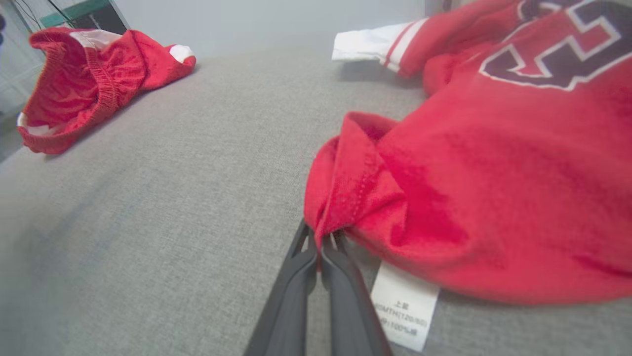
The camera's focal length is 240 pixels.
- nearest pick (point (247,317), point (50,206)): point (247,317)
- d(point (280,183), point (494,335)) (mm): 135
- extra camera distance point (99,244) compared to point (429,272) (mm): 86
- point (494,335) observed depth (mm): 93
